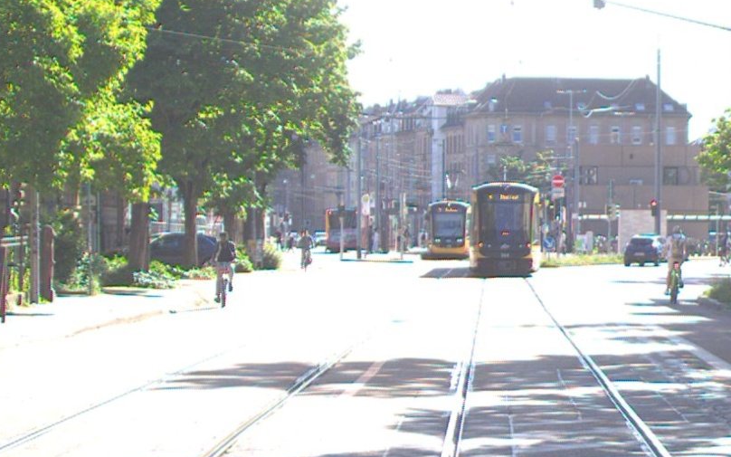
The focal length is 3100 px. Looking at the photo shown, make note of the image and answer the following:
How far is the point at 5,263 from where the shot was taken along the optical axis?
55321mm

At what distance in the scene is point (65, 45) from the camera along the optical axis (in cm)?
5888

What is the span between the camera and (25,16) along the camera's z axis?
58290 mm

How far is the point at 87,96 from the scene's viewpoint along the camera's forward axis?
193ft

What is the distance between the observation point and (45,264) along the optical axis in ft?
214

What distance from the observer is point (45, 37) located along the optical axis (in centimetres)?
5915
